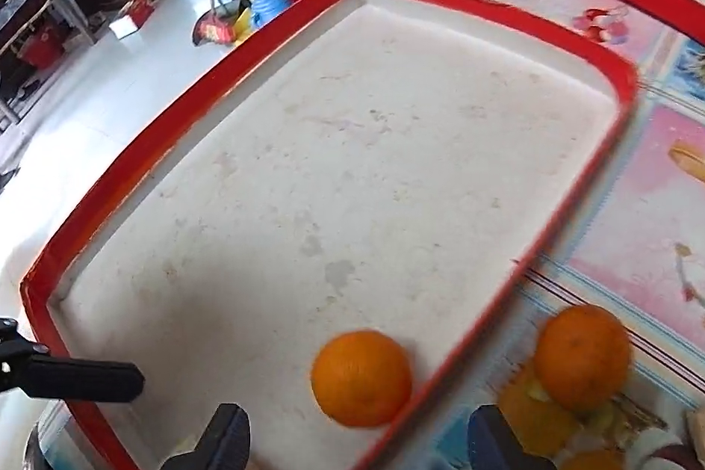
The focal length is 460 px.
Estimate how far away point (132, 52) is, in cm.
225.2
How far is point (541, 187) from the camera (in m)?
0.195
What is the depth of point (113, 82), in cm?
212.2
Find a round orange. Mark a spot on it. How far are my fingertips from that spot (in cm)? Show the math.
Where the fingertips would meet: at (359, 421), depth: about 12.9 cm
Round orange: at (362, 382), depth: about 15.1 cm
Forward = object depth - fingertip depth = 15.1 - 12.9 = 2.2 cm
Right of the fingertips: about 0.1 cm
Down from the fingertips: about -0.7 cm
Distance = sqrt(forward^2 + right^2 + down^2) = sqrt(2.2^2 + 0.1^2 + (-0.7)^2) = 2.3 cm
